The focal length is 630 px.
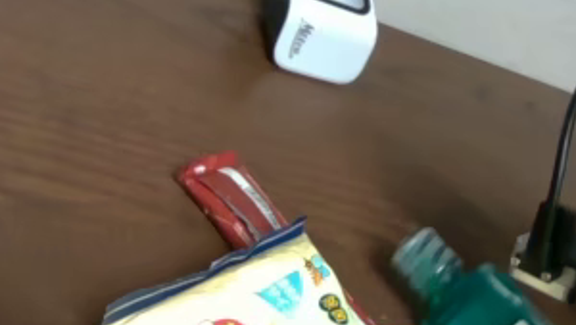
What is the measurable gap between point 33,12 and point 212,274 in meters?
0.251

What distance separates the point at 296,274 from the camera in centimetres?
30.8

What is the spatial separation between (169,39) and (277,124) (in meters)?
0.106

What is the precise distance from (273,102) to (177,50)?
3.24 inches

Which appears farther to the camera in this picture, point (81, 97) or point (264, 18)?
point (264, 18)

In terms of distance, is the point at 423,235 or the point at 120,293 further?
the point at 423,235

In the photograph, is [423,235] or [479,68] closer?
[423,235]

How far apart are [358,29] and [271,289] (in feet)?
0.942

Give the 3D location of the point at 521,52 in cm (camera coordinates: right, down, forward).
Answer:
(29.6, -13.9, 77.0)

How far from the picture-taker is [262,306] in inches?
11.47

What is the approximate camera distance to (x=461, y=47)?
744 millimetres

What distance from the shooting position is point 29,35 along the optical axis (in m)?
0.420

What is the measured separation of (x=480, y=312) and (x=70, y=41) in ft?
1.046

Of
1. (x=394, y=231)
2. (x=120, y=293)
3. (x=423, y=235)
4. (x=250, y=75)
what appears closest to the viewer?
(x=120, y=293)

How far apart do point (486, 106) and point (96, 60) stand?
0.427 m

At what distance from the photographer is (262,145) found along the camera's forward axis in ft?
1.480

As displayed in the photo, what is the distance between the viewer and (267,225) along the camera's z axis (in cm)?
37.4

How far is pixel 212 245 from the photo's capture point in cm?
36.4

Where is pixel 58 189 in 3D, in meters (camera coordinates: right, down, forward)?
(-0.122, 0.015, 0.344)

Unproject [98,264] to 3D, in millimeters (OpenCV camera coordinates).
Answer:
(-94, 51, 322)

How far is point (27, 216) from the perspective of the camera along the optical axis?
1.065 ft

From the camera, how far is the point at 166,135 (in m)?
0.411

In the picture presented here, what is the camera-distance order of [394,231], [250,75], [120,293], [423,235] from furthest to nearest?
1. [250,75]
2. [394,231]
3. [423,235]
4. [120,293]
